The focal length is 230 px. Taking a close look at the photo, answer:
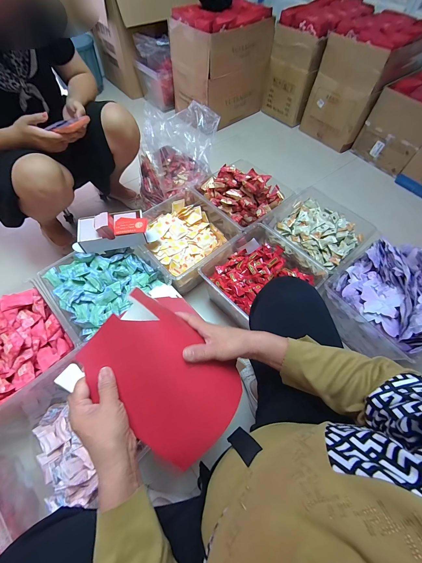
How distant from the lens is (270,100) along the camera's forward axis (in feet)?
4.99

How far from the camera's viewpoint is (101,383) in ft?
1.03

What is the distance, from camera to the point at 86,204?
1.23 meters

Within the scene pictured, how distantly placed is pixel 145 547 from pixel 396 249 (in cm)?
89.5

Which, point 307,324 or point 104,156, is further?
point 104,156

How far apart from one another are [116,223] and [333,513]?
762 mm

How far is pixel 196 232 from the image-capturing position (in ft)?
2.90

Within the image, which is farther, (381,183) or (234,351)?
(381,183)

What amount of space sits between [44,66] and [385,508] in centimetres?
115.2

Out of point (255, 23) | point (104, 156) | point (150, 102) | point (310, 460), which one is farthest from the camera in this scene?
point (150, 102)

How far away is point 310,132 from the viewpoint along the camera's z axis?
59.87 inches

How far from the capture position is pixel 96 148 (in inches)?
32.71

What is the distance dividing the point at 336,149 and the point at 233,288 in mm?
1316

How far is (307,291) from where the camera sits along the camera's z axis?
1.529 feet

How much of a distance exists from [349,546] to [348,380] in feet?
0.63

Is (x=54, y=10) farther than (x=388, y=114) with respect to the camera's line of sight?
No

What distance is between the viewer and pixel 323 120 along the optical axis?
140.8 cm

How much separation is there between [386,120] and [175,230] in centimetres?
130.6

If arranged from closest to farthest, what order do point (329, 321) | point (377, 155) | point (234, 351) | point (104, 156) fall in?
point (234, 351)
point (329, 321)
point (104, 156)
point (377, 155)

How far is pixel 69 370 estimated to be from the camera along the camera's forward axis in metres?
0.34

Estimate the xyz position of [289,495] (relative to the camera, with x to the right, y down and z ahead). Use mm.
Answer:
(70, 191, 208)

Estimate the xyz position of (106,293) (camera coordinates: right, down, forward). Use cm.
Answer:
(-32.6, 3.7, 72.7)

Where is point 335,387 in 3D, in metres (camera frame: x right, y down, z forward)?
(0.177, 0.151, 0.333)
